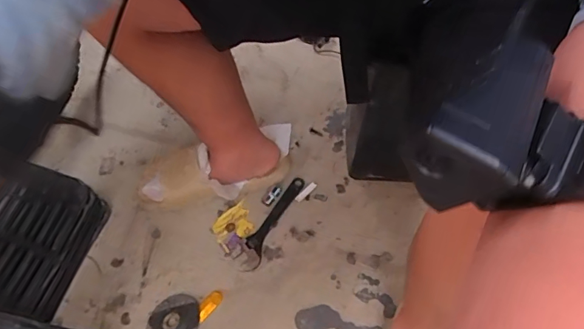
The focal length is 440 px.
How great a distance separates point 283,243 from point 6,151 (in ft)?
1.928

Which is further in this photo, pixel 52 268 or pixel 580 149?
pixel 52 268

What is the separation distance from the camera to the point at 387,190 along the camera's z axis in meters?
0.798

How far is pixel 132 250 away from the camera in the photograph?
84.2 centimetres

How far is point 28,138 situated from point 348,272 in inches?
22.56

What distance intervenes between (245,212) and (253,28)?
16.05 inches

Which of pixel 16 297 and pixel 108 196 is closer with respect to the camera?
pixel 16 297

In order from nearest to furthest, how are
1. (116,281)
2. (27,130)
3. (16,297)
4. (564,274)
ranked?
1. (564,274)
2. (27,130)
3. (16,297)
4. (116,281)

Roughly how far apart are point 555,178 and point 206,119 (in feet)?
1.895

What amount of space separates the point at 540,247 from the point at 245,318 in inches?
26.32

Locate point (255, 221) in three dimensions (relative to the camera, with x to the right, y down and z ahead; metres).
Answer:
(-0.065, 0.105, 0.829)

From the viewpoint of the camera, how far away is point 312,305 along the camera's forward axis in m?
0.725

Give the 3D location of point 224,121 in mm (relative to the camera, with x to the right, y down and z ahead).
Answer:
(-99, -65, 676)

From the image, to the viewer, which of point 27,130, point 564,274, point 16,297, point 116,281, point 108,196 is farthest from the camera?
point 108,196

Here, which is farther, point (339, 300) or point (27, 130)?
point (339, 300)

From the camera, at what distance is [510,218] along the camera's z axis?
140mm

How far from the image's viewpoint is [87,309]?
797 mm

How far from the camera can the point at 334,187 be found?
84.2 cm

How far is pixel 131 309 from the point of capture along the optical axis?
0.779 metres

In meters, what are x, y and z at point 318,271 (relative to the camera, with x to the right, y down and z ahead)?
(0.047, 0.181, 0.756)

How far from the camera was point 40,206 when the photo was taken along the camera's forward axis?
29.31 inches

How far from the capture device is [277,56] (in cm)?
109.7

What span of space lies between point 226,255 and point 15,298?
309mm
